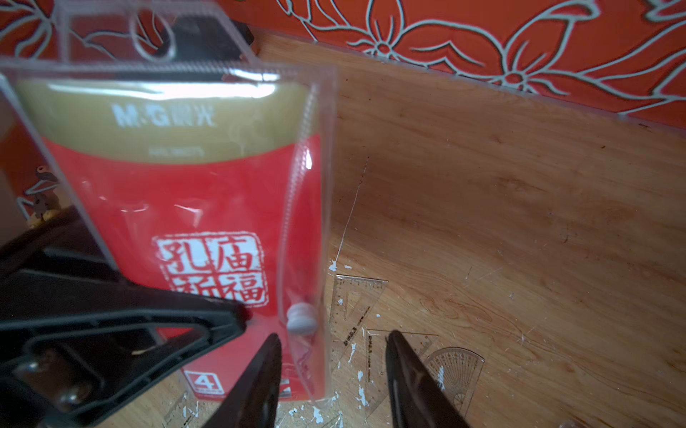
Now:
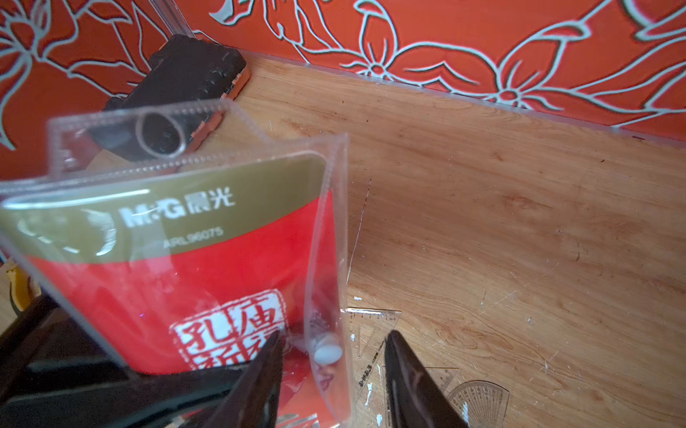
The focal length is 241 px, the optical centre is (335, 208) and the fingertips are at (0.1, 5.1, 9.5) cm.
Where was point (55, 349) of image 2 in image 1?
[67, 242]
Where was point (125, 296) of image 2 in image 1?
[116, 197]
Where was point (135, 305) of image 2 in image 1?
[123, 208]
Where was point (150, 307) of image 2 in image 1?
[136, 214]
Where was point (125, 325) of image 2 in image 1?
[116, 227]
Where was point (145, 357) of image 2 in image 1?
[131, 264]
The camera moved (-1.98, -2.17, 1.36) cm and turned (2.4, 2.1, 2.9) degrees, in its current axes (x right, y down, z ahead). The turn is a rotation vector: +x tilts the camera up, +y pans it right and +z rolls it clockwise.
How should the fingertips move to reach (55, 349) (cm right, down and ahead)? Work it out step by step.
Match in image 1: (67, 242)
Lens distortion: small
With the camera's turn undone = (67, 242) rotated by (-2.4, -2.1, -2.9) degrees = (46, 269)
Parallax in y = 269 - 349 = -80 px
Pixels from centre = 269 - 208 = 61 px
Depth = (focal length * move down - pixels from centre * move ahead) / parallax = (241 * (-2.17) - 61 * 1.36) / (-80) = (-522.97 - 82.96) / (-80) = -605.93 / (-80) = 7.6 cm
Right of the camera ≈ -8.8 cm
Down from the camera ≈ 4.2 cm
Offset = (right, down, depth) - fingertips = (-8.8, 4.2, 7.6) - (0.1, 5.1, 9.5) = (-8.9, -0.9, -1.9) cm
Between the fingers? no
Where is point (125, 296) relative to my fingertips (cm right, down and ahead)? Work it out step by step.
Match in image 1: (116, 197)
Lens distortion: small, but non-square pixels can throw off triangulation
Estimated depth ≈ 7.5 cm
Right of the camera ≈ -6.6 cm
Down from the camera ≈ 2.6 cm
Offset = (right, down, depth) - fingertips = (-6.6, 2.6, 7.5) - (0.1, 5.1, 9.5) = (-6.7, -2.5, -2.0) cm
Between the fingers? no
